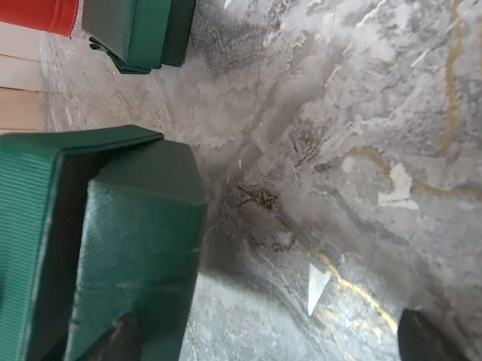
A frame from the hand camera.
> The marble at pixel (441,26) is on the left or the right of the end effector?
right
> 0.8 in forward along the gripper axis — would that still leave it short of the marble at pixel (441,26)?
yes
